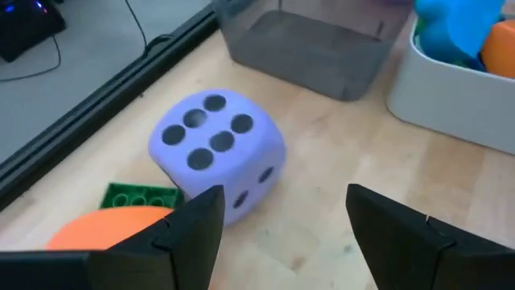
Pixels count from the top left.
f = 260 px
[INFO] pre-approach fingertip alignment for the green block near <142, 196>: 10.6 cm left and 5.4 cm down.
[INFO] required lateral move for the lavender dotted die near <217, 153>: Left.
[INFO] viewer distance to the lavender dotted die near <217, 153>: 17.6 cm.
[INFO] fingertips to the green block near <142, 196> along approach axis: 8.9 cm.
